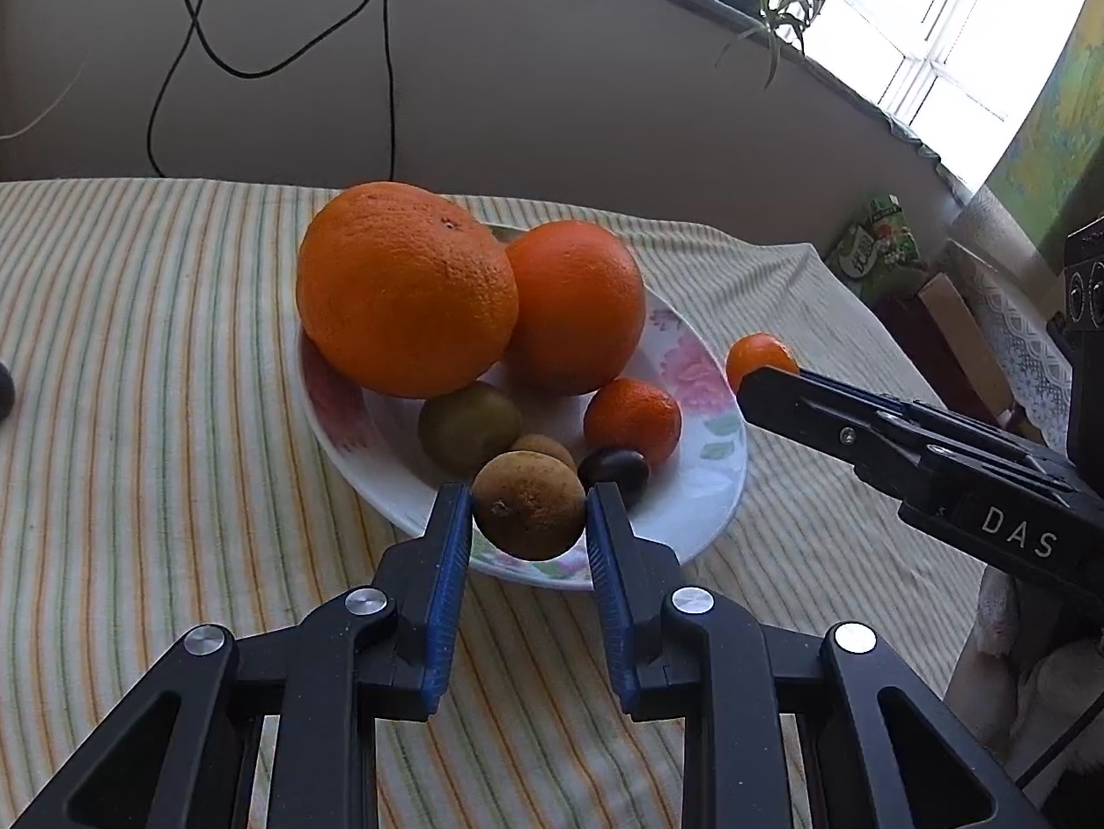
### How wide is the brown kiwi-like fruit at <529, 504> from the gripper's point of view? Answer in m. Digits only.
0.023

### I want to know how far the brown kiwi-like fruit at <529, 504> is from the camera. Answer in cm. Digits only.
11.0

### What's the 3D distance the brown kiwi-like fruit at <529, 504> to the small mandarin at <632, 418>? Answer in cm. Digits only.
8.4

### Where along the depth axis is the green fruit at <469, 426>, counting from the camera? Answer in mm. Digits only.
167

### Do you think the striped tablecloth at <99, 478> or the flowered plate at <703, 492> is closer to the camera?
striped tablecloth

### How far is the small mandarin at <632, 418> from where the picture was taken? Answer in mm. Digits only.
185

